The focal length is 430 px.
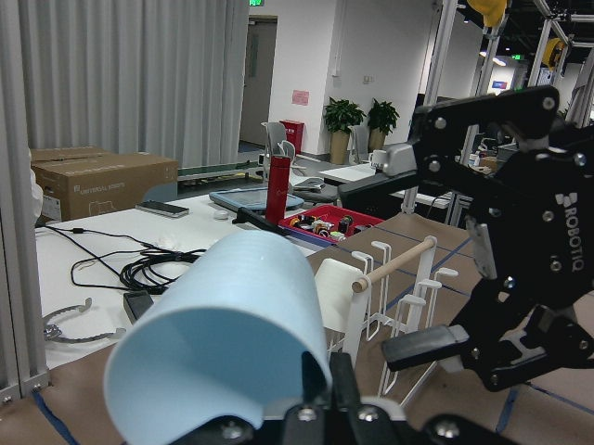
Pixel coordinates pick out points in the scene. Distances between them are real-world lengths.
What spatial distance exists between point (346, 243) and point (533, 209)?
910 mm

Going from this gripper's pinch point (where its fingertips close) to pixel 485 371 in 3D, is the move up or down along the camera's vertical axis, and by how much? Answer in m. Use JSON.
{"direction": "down", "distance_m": 0.023}

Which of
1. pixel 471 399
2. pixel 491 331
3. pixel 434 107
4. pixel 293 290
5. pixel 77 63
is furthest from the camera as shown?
pixel 77 63

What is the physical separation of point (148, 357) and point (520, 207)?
0.176 metres

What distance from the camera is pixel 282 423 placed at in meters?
0.112

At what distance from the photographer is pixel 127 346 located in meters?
0.147

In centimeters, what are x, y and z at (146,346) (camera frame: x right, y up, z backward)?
(-5.5, -4.4, -15.5)

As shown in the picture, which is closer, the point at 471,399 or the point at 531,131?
the point at 531,131

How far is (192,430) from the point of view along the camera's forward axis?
106mm

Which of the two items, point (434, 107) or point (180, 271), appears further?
point (180, 271)

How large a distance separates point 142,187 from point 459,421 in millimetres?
3235

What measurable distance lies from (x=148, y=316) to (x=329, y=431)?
0.216 feet

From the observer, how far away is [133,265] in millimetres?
987

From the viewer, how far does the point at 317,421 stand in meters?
0.111

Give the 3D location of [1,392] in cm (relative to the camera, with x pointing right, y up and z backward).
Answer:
(-32.3, -18.3, -46.4)

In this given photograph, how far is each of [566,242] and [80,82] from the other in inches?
150.05

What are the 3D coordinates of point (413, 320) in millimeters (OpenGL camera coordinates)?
(178, -150, -672)

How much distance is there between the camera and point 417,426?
0.532 metres

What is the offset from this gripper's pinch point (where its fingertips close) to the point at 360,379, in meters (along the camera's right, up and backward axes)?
(0.073, -0.160, -0.442)

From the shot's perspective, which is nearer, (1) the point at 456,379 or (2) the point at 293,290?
(2) the point at 293,290

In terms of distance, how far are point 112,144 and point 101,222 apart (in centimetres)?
275.4

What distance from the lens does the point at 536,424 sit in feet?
1.839

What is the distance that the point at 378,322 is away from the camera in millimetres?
747

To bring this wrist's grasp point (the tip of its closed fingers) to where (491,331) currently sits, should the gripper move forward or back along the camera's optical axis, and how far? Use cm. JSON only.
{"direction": "forward", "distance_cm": 6.8}

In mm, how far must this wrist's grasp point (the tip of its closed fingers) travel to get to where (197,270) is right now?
65

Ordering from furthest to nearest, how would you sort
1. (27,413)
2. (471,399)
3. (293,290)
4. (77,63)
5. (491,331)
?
(77,63)
(471,399)
(27,413)
(491,331)
(293,290)

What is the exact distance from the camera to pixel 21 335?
0.468m
